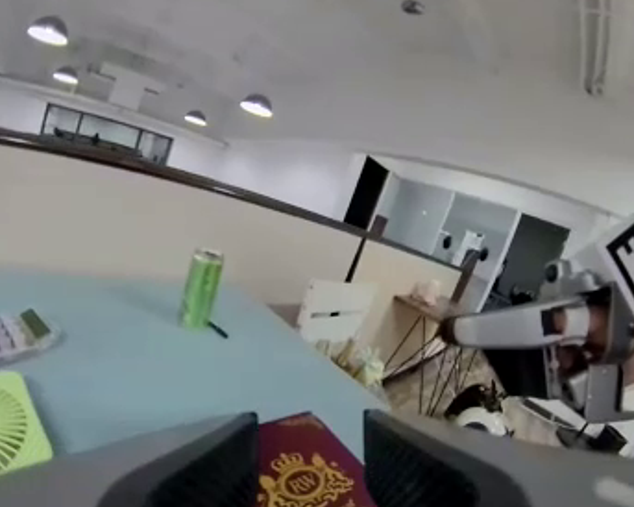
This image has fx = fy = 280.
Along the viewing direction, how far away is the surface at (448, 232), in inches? I'd estimate 209 in.
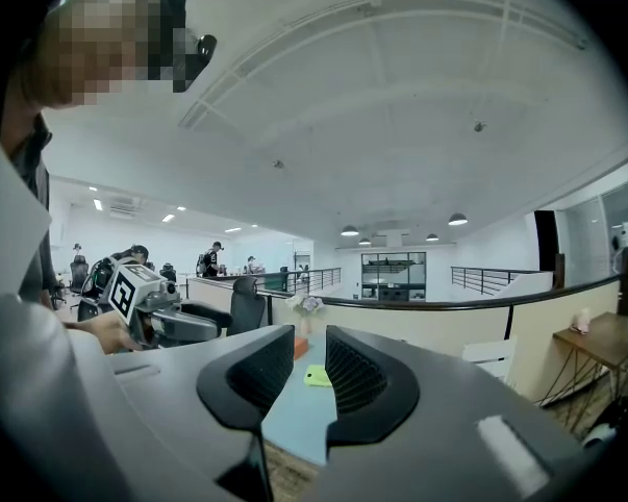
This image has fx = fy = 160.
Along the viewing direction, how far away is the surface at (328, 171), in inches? I'd estimate 142 in.
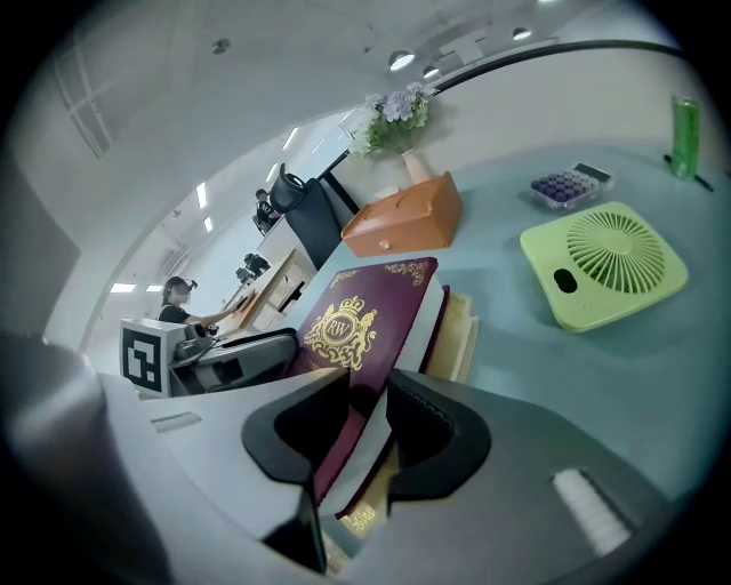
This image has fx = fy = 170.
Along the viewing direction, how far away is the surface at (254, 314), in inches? I'd estimate 41 in.
